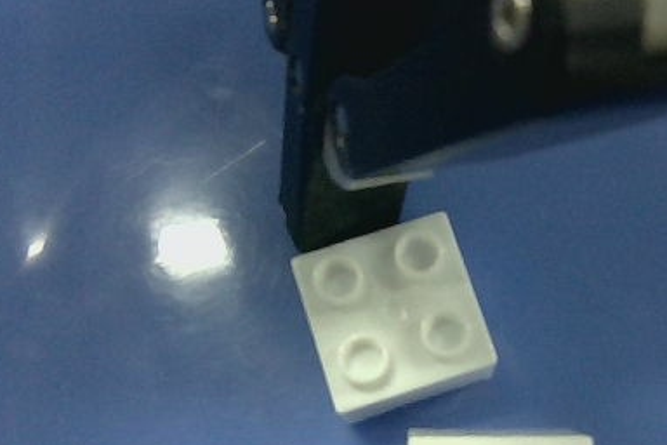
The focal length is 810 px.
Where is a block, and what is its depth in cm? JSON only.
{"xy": [388, 294], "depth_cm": 15.0}
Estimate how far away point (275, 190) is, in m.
0.18
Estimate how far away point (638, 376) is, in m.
0.17
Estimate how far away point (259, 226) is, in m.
0.18
